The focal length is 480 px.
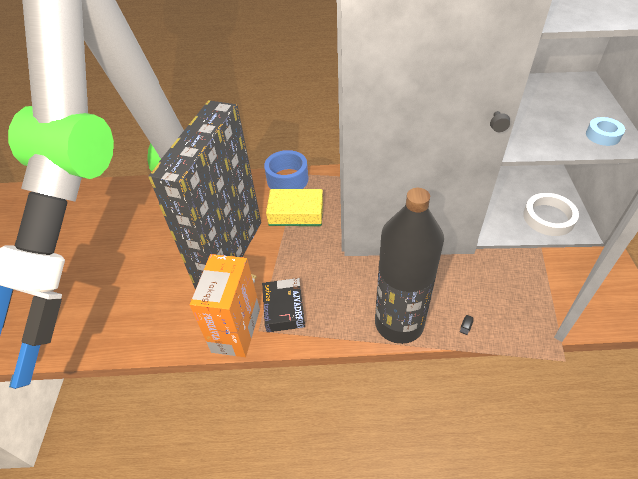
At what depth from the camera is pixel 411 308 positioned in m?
0.739

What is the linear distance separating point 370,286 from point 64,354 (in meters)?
0.560

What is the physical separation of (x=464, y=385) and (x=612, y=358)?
1.606 feet

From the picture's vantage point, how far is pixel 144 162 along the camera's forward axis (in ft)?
7.447

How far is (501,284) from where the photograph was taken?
2.926 ft

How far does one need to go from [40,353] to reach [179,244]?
1.053 feet

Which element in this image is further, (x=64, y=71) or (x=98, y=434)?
(x=98, y=434)

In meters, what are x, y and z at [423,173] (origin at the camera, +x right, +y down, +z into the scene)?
(0.172, -0.109, 0.784)

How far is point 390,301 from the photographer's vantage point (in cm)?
74.0

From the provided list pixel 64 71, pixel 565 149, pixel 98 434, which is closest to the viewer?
pixel 64 71

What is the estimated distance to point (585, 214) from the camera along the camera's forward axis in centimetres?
98.7

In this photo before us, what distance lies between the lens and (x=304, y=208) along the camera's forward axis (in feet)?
3.259

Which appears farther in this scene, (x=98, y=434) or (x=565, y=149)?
(x=98, y=434)

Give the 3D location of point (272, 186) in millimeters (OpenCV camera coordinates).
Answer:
(-105, -121, 1082)

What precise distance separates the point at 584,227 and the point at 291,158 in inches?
25.33

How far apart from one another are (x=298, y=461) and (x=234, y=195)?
862mm

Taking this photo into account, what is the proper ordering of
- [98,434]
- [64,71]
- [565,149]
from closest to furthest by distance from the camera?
1. [64,71]
2. [565,149]
3. [98,434]

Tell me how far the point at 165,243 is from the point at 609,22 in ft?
2.794

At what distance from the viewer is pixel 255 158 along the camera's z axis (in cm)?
225.0

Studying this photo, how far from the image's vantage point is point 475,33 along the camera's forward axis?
607 mm

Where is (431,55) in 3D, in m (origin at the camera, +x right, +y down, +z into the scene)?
(0.149, -0.244, 0.631)

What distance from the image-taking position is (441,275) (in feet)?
2.993
